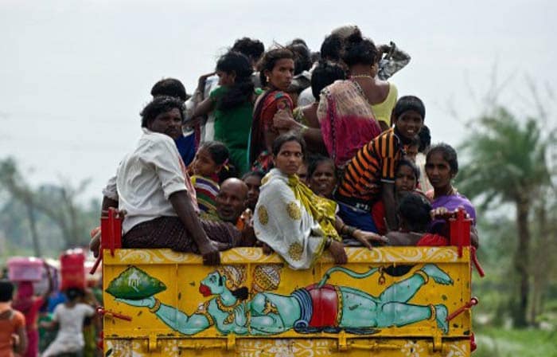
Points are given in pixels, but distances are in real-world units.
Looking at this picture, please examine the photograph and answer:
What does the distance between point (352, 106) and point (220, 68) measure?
2.19 m

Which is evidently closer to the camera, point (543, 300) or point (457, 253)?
point (457, 253)

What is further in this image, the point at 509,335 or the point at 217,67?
the point at 509,335

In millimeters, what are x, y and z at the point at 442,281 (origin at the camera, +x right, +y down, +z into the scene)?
(801, 505, 13242)

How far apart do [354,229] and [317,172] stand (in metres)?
1.13

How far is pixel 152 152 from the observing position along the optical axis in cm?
1360

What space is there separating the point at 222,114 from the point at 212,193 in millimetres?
2163

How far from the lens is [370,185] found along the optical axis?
15.2 meters

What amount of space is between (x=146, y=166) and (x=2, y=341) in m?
11.7

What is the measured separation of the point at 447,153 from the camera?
1539 centimetres

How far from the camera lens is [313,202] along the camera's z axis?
14.2m

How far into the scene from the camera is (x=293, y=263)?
13164 mm

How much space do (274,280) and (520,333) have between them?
4205 centimetres

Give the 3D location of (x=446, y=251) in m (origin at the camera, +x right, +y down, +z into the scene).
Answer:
(0.82, 0.36, 13.20)

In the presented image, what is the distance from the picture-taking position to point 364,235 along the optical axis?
1385 centimetres

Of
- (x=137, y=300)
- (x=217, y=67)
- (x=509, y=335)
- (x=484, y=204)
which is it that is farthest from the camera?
(x=484, y=204)

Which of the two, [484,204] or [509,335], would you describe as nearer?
[509,335]

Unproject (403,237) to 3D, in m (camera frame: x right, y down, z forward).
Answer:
(0.66, 0.31, 14.23)

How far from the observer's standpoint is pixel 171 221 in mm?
13625

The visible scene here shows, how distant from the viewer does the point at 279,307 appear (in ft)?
43.3

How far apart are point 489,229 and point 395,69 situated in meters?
51.4

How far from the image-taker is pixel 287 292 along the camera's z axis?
1324 centimetres

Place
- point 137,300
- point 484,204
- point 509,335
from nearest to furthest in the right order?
point 137,300 < point 509,335 < point 484,204
